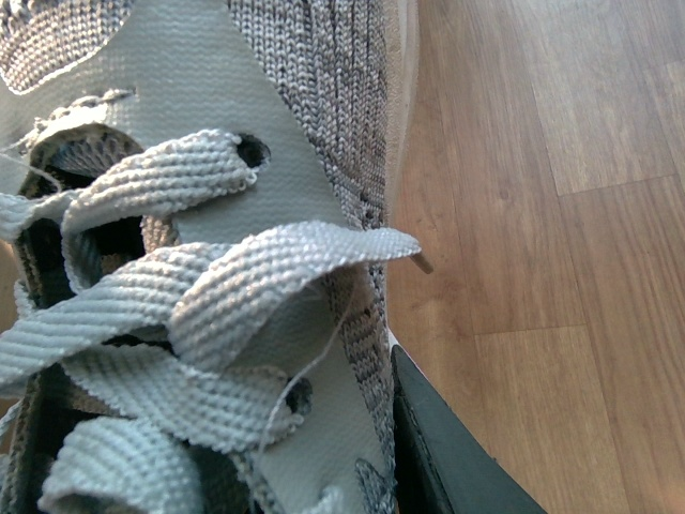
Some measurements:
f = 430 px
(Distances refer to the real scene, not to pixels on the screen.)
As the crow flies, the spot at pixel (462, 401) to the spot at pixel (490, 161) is 26 cm.
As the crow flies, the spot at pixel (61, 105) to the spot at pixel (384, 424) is 8 cm.
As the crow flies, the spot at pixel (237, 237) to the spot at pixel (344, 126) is 3 cm.
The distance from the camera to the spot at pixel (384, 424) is 7 cm.
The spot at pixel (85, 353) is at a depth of 6 cm.
